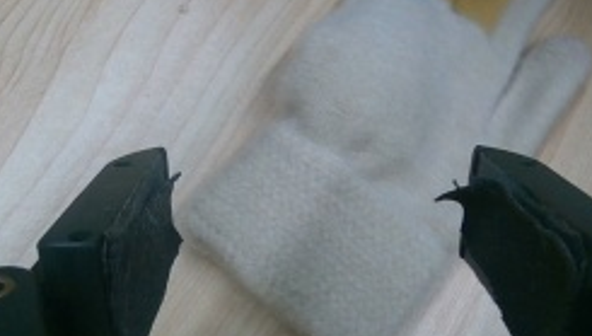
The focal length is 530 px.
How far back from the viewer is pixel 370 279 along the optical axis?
16.0cm

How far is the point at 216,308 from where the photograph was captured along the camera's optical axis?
0.542 ft

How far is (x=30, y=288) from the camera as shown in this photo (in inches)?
2.77

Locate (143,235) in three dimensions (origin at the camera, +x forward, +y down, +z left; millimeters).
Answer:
(87, 11, 26)

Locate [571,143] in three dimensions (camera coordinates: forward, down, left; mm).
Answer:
(209, -9, -109)

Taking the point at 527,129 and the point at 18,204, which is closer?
the point at 18,204

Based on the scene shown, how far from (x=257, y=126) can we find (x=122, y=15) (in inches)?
2.75

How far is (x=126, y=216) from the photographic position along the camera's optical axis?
0.082m

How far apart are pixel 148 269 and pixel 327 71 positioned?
0.333 ft

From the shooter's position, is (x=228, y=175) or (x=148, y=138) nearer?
(x=228, y=175)

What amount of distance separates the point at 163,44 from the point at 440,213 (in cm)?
12.0

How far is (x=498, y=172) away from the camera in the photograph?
0.097 meters

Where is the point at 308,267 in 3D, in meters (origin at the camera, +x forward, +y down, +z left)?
(0.158, 0.030, -0.004)

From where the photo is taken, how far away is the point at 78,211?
8.1 centimetres

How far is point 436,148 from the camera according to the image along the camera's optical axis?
18.4 cm

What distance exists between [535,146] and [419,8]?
0.221ft

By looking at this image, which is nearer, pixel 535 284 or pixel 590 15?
pixel 535 284

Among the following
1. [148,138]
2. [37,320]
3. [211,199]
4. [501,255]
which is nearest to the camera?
[37,320]

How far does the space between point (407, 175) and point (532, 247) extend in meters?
0.093

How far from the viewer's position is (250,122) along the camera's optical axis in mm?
193

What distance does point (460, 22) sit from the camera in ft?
0.669

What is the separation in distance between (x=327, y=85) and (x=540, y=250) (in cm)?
10.0

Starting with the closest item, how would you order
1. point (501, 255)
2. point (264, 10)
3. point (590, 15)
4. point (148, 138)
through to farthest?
1. point (501, 255)
2. point (148, 138)
3. point (264, 10)
4. point (590, 15)
